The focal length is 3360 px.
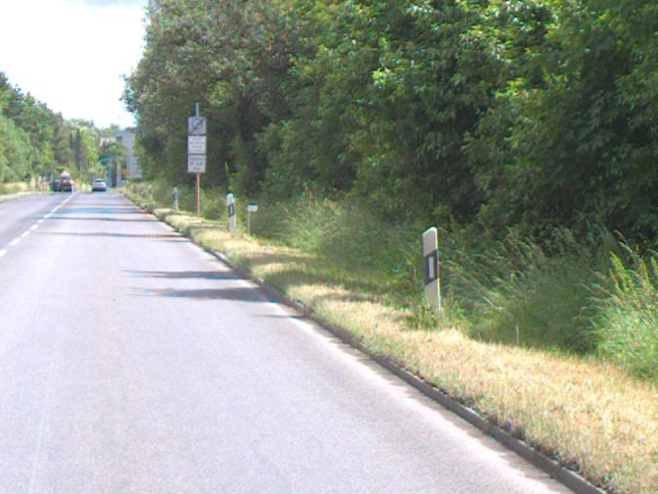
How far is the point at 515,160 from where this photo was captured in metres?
40.8

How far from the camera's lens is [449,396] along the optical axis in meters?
24.0

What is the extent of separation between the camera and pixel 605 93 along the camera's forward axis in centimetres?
3866

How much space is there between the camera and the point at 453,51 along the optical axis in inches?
1673

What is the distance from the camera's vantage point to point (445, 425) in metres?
21.1

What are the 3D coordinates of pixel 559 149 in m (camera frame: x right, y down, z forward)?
(2.72, -1.15, 39.96)

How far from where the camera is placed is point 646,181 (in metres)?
39.5

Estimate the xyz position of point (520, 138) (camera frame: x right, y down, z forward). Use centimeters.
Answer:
(249, -140, 4386)

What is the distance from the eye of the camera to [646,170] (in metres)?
38.6

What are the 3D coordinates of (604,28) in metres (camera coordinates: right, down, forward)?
(3.18, -2.50, 39.08)

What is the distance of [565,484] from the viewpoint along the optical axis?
17.2 m

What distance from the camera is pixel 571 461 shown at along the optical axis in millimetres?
17737
